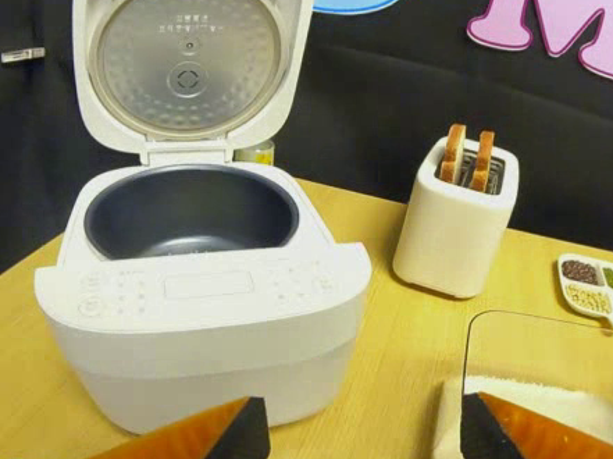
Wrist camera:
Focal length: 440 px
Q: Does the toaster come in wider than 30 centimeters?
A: No.
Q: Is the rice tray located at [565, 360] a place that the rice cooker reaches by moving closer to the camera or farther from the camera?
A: farther
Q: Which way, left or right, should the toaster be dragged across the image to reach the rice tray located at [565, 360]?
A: right
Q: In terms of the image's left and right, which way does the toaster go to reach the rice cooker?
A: left
